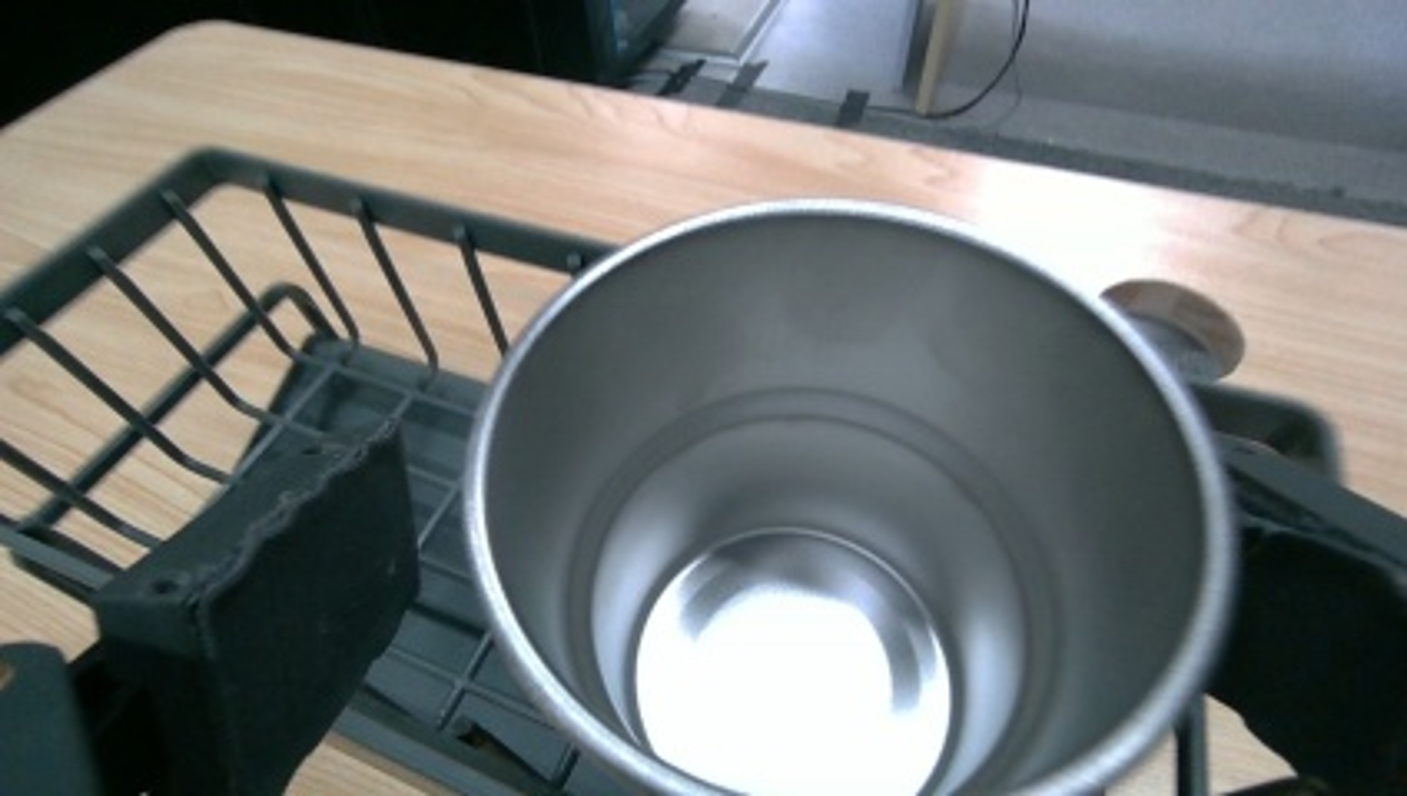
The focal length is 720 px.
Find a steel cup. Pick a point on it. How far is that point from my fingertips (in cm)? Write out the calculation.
Where the fingertips would meet: at (759, 439), depth ≈ 11.2 cm
Steel cup: at (847, 512), depth ≈ 12.9 cm
Ahead = object depth - fingertip depth = 12.9 - 11.2 = 1.7 cm
Right of the fingertips ≈ 1.7 cm
Down from the fingertips ≈ 1.4 cm
Straight-line distance = sqrt(ahead^2 + right^2 + down^2) = sqrt(1.7^2 + 1.7^2 + 1.4^2) = 2.8 cm
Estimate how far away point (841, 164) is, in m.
0.32
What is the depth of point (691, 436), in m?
0.12
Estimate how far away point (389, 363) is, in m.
0.20
